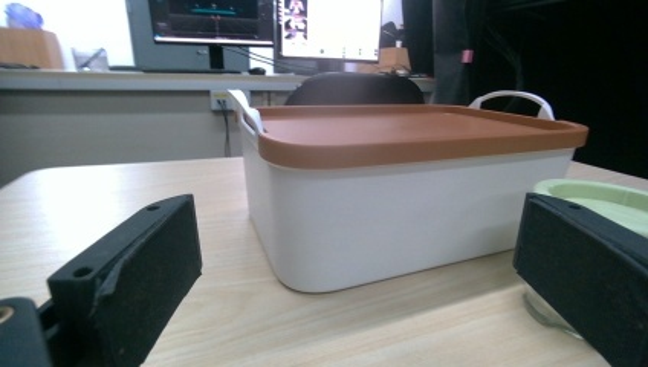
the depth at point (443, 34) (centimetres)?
144.9

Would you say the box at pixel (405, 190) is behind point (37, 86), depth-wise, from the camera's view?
no

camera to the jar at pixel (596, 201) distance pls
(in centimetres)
20.1

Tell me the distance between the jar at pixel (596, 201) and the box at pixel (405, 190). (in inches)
4.6

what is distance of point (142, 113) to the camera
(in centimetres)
134.8

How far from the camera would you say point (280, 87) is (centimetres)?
151.1

